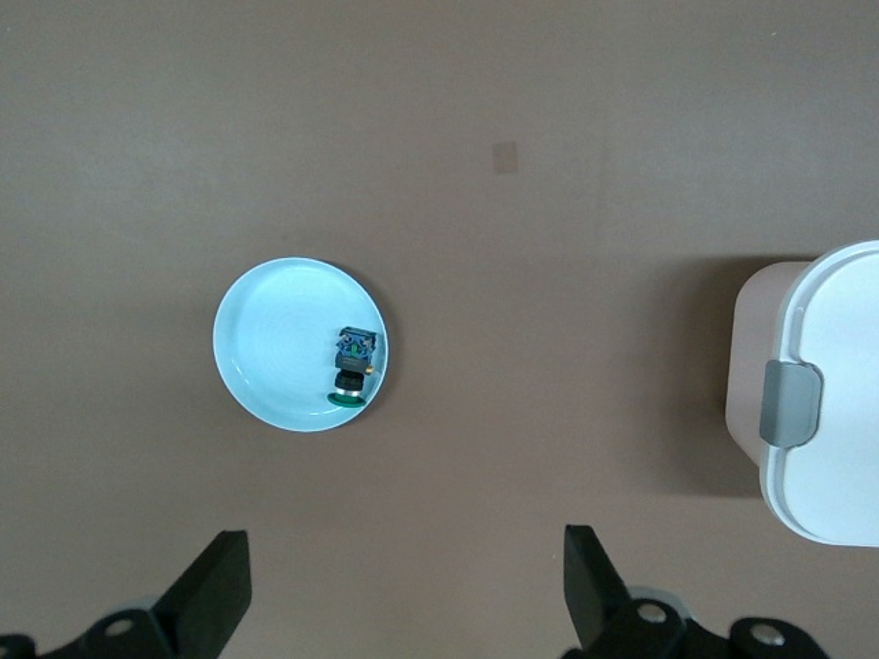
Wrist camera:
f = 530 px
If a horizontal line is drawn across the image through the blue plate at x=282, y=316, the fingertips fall below it.
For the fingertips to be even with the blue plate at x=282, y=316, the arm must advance 401 millimeters.
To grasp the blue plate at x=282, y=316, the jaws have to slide left.
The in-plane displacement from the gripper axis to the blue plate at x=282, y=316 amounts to 161 millimeters left and 47 millimeters up.
